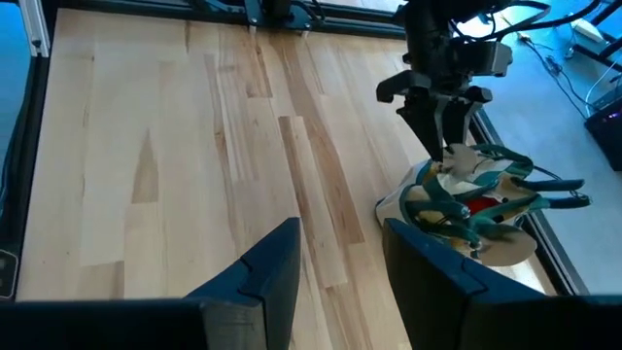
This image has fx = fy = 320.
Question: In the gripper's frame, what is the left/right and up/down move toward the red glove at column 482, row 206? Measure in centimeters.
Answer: It's 20.0 cm right and 12.3 cm down.

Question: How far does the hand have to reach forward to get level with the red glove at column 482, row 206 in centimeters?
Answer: That'd be 26.7 cm.

